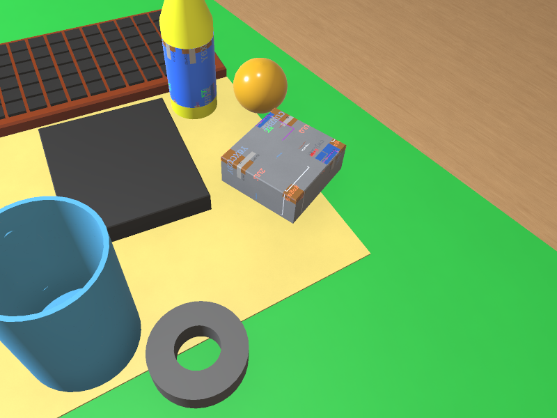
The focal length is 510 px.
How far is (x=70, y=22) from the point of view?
1.947 feet

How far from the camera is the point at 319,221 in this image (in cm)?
43.8

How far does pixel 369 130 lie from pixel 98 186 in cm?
26.5

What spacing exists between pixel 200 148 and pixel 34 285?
19.7cm

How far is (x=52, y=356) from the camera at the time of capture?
0.29m

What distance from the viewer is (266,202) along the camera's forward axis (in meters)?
0.44

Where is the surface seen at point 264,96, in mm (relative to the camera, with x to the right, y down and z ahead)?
(-13, -106, 479)

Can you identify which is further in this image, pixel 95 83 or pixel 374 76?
pixel 374 76

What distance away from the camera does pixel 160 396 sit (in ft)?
1.13

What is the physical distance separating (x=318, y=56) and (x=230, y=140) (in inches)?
61.33

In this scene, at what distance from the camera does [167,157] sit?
1.460 feet

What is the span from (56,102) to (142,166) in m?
0.12

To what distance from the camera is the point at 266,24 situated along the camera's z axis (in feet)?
6.74

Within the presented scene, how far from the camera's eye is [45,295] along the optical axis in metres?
0.37

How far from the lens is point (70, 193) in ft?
1.36

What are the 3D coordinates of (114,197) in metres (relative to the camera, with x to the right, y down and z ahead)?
(-0.134, -0.009, 0.416)

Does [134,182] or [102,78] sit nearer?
[134,182]

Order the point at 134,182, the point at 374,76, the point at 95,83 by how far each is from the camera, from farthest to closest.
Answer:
the point at 374,76 > the point at 95,83 > the point at 134,182

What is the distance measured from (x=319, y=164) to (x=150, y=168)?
0.14 meters

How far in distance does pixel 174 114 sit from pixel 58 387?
277 mm

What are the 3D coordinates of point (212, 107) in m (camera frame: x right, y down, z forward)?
(-0.066, -0.101, 0.508)

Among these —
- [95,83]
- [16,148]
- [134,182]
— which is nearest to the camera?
[134,182]
